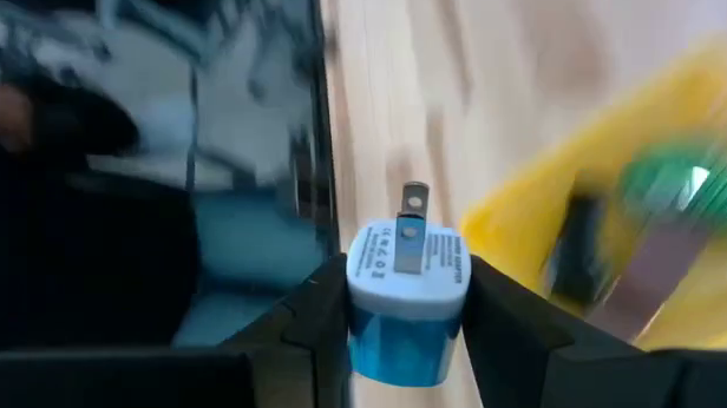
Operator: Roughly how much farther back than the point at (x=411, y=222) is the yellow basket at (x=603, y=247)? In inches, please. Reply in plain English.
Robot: It's 4.7 in farther away.
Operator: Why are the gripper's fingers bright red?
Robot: The gripper's fingers are actually black, not red.
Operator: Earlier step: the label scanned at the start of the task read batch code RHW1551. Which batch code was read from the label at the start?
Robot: RHW1551
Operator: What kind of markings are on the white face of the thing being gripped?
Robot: It has small dark printed text and symbols.
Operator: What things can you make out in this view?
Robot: Black gripper, blue-and-white power adapter, yellow container with blurry items, wooden surface
